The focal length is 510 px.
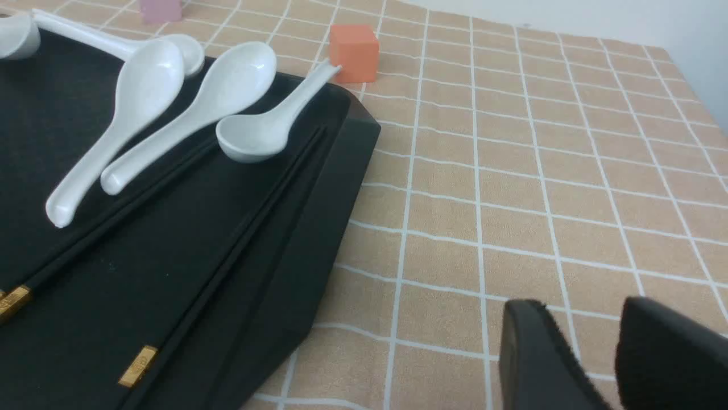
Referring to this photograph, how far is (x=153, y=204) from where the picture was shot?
31.3 centimetres

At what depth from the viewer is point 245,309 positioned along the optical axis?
0.876ft

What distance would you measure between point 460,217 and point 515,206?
0.042 m

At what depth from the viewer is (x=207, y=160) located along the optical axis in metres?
0.346

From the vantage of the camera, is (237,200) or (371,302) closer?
(371,302)

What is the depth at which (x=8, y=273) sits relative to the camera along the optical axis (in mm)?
271

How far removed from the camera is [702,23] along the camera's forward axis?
0.535 m

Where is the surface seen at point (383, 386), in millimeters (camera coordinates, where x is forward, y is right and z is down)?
(245, 4, 82)

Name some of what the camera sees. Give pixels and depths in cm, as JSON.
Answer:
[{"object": "tray", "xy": [336, 171], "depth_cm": 30.6}]

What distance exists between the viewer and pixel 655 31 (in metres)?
0.547

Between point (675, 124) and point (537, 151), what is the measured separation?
0.146 metres

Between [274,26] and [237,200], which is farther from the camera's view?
[274,26]

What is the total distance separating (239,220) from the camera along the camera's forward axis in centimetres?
31.0

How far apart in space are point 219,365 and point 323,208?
0.096m

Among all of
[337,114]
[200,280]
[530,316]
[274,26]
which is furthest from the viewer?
[274,26]

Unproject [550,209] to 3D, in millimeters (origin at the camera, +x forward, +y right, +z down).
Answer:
(350, 119, -3)

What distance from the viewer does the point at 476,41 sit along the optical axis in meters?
0.518

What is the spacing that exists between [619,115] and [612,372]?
0.261 m
